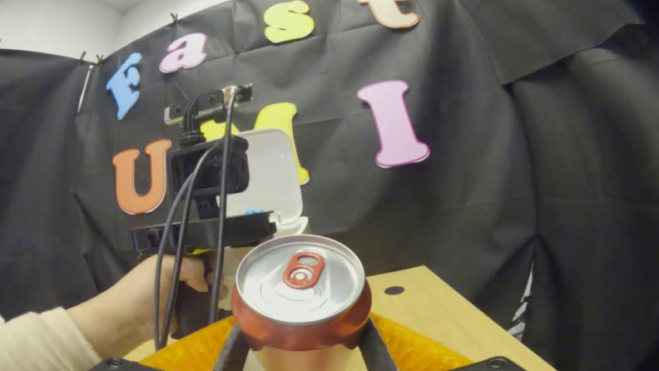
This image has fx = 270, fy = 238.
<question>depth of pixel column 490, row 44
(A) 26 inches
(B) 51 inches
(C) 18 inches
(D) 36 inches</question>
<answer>(A) 26 inches</answer>
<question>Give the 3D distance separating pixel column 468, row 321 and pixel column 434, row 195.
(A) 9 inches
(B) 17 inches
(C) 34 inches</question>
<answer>(B) 17 inches</answer>
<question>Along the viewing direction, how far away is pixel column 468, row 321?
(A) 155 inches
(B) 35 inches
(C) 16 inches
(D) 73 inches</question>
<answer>(C) 16 inches</answer>
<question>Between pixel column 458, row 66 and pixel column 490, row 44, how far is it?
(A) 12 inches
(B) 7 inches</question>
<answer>(B) 7 inches</answer>
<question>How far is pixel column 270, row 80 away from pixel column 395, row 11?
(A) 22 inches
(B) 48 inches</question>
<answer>(A) 22 inches</answer>
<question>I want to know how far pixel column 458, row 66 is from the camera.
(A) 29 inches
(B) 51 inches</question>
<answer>(A) 29 inches</answer>
